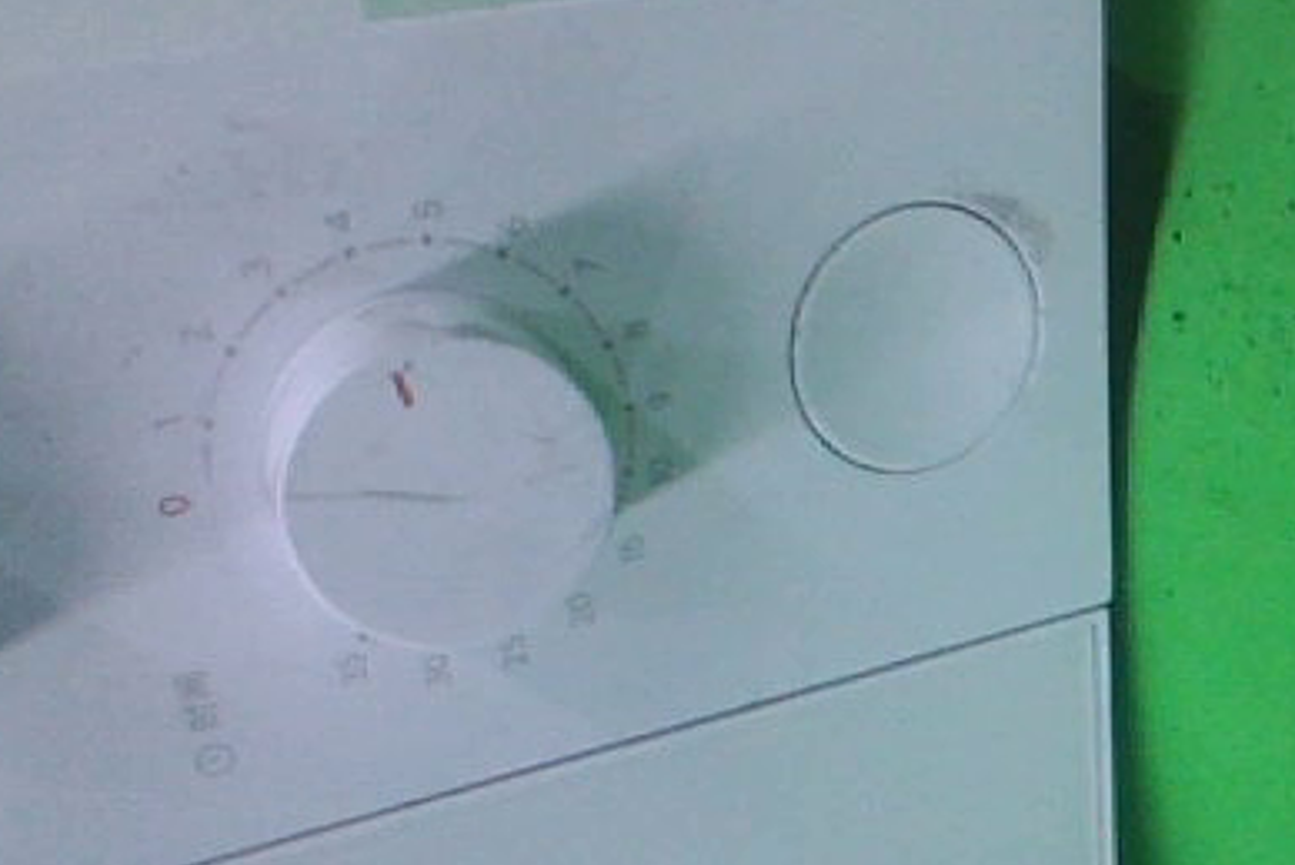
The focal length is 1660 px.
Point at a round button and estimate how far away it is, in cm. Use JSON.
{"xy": [919, 325], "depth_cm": 21.8}
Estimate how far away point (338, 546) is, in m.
0.187
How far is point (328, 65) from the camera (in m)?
0.180
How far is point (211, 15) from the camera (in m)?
0.190
